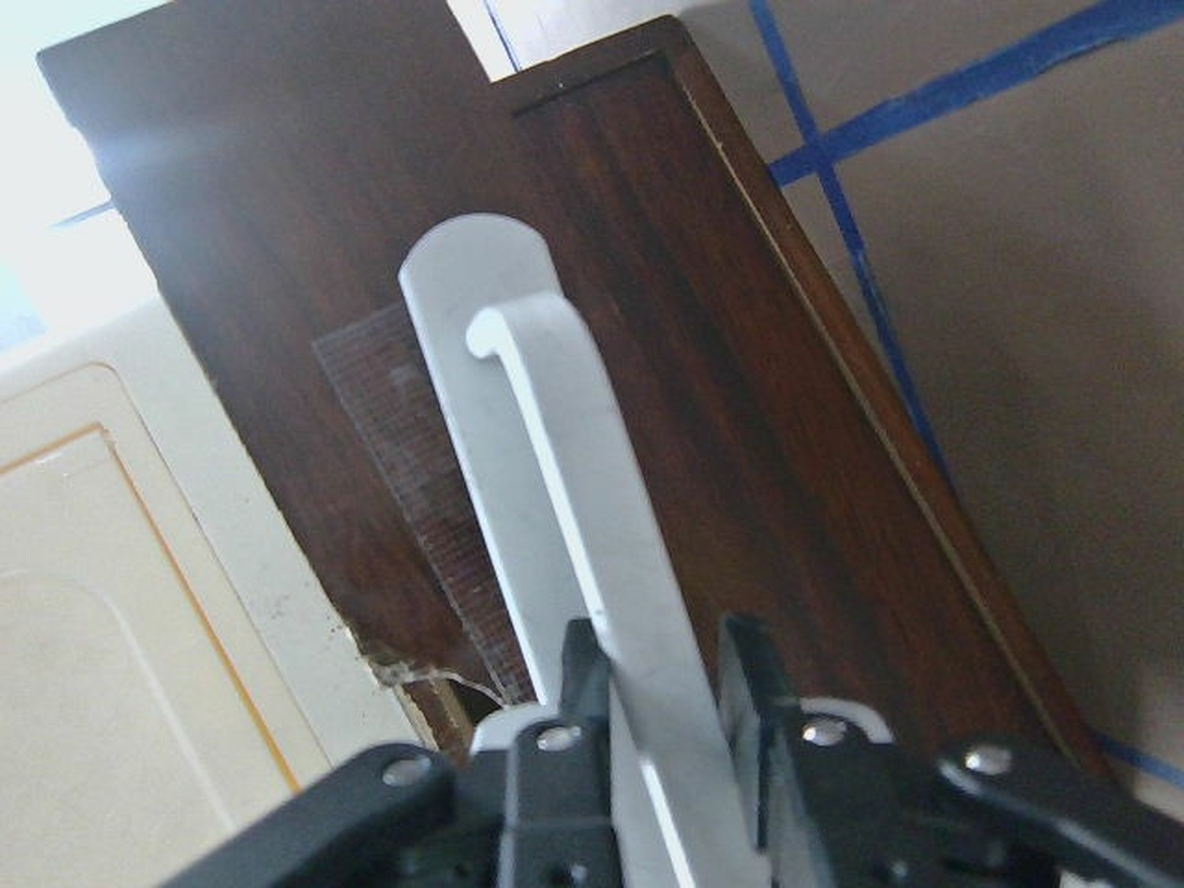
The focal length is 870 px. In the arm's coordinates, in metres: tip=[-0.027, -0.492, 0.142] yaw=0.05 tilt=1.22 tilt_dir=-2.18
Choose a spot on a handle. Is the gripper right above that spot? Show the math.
Handle: at (557, 481)
Spot straight below the gripper: right of the image
Error right in the image ≈ -0.024 m
Error up in the image ≈ 0.034 m
Image right, in the arm's axes = (cos(yaw), sin(yaw)) = (cos(0.05), sin(0.05)) = (0.999, 0.050)
Image up, in the arm's axes = (-sin(yaw), cos(yaw)) = (-0.050, 0.999)
Move = error right × image right + error up × image up = -0.024 × (0.999, 0.050) + 0.034 × (-0.050, 0.999) = (-0.026, 0.033) m
New position = tip + move = (-0.027, -0.492) + (-0.026, 0.033) = (-0.053, -0.459) m
Distance to move = √((-0.026)² + 0.033²) = 0.042 m
Lined up (within 0.02 m)? 0.042 ≥ 0.02, so no
